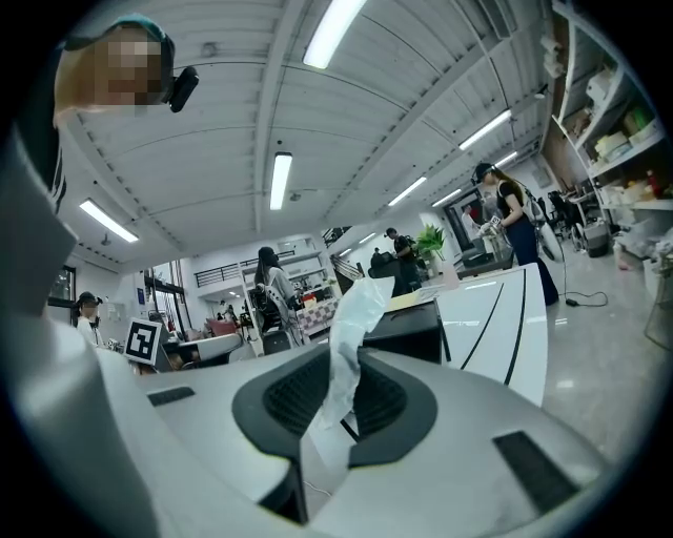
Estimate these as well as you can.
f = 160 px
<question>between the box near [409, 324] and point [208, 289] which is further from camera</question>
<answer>point [208, 289]</answer>
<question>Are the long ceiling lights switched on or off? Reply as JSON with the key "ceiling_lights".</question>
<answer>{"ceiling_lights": "on"}</answer>
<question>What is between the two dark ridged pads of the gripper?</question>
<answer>A crumpled, whitish, translucent piece of thin material is between the gripper's pads.</answer>
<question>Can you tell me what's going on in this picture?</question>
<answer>A fisheye view from a gripper shows it holding a crumpled whitish piece of material in a bright, workshop-like room with several people, tables and shelves.</answer>
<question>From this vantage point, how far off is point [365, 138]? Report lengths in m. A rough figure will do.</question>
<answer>2.1 meters</answer>
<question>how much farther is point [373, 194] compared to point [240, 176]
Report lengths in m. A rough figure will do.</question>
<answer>2.1 meters</answer>
